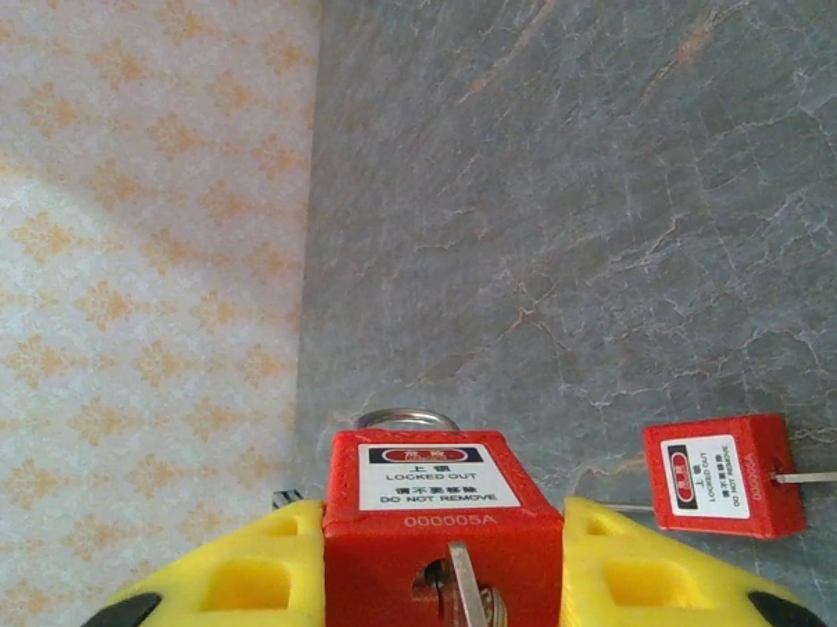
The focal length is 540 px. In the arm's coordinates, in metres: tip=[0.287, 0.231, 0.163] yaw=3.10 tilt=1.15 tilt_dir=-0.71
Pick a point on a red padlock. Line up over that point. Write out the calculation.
Red padlock: at (442, 507)
Where the gripper would land: (823, 482)
Gap right in the picture ≈ 0.007 m, ignoring height (the point only appears left of the landing spot because of the viewpoint)
Gap up in the picture ≈ 0.005 m, ignoring height (the point only appears below the landing spot because of the viewpoint)
Picture right, in the arm's axes = (cos(yaw), sin(yaw)) = (cos(3.10), sin(3.10)) = (-0.999, 0.042)
Picture up, in the arm's axes = (-sin(yaw), cos(yaw)) = (-0.042, -0.999)
Move = gap right × picture right + gap up × picture up = 0.007 × (-0.999, 0.042) + 0.005 × (-0.042, -0.999) = (-0.007, -0.005) m
Target = tip + move = (0.287, 0.231) + (-0.007, -0.005) = (0.280, 0.226) m
Distance to move = √((-0.007)² + (-0.005)²) = 0.009 m
Lined up before the move (within 0.02 m)? 0.009 < 0.02, so yes
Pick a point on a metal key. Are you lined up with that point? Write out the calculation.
Metal key: at (472, 611)
Where the gripper would land: (823, 482)
Gap right in the picture ≈ 0.020 m, ignoring height (the point only appears left of the landing spot because of the viewpoint)
Gap up in the picture ≈ -0.005 m
Picture right, in the arm's axes = (cos(yaw), sin(yaw)) = (cos(3.10), sin(3.10)) = (-0.999, 0.042)
Picture up, in the arm's axes = (-sin(yaw), cos(yaw)) = (-0.042, -0.999)
Move = gap right × picture right + gap up × picture up = 0.020 × (-0.999, 0.042) + (-0.005) × (-0.042, -0.999) = (-0.020, 0.006) m
Target = tip + move = (0.287, 0.231) + (-0.020, 0.006) = (0.267, 0.237) m
Distance to move = √((-0.020)² + 0.006²) = 0.021 m
Lined up (within 0.02 m)? 0.021 ≥ 0.02, so no
